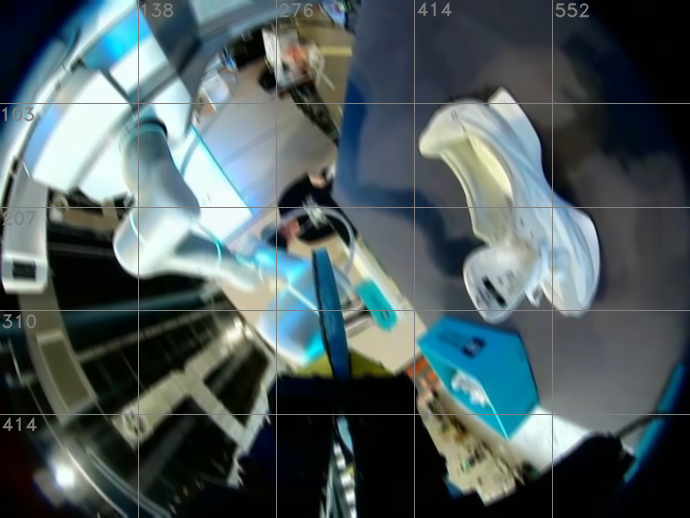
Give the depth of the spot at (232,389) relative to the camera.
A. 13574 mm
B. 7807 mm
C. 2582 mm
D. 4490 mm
D
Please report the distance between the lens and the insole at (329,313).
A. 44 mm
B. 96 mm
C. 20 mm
B
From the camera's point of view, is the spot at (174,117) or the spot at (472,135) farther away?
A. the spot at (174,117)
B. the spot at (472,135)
A
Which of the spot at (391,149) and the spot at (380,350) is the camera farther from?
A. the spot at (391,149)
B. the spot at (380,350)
B
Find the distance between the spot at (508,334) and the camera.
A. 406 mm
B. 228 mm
A
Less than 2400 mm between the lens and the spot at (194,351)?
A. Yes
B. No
B
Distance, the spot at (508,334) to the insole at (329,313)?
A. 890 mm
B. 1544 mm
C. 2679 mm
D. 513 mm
D
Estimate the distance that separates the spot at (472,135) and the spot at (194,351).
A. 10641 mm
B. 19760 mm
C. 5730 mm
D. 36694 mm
C
